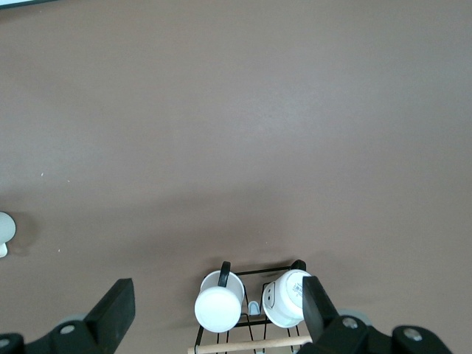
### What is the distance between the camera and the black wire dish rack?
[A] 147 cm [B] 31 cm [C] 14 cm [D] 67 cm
D

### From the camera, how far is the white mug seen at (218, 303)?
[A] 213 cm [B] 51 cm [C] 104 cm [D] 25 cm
B

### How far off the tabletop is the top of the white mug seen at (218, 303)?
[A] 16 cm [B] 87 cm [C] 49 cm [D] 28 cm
A

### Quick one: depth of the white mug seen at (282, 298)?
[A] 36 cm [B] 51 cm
B

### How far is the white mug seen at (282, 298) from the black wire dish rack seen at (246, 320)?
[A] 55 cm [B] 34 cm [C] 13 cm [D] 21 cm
D

